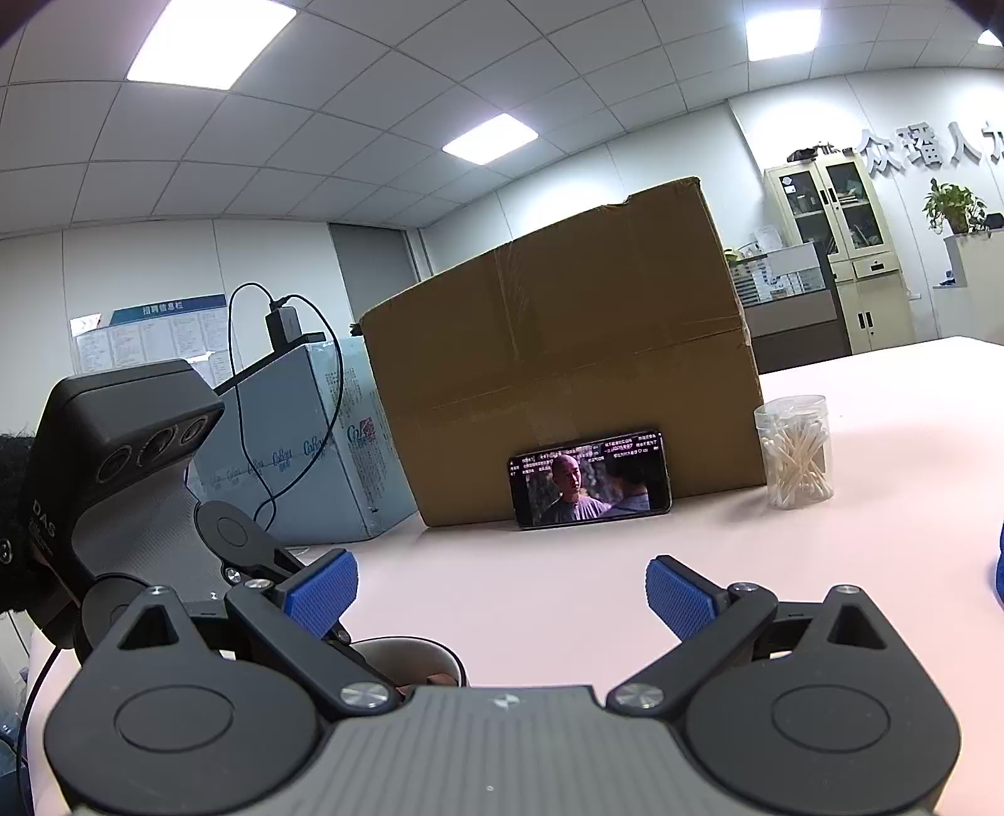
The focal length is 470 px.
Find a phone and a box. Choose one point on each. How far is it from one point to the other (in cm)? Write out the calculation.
Phone: at (612, 477), depth ≈ 42.1 cm
Box: at (601, 324), depth ≈ 40.6 cm
Offset in the image plane ≈ 13.8 cm
Depth offset = 42.1 − 40.6 = 1.5 cm
Distance = √(offset in the image plane² + depth offset²) = √(13.8² + 1.5²) = 13.9 cm
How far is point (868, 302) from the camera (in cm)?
254.5
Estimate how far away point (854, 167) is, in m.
2.258
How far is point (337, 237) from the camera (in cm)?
362.1
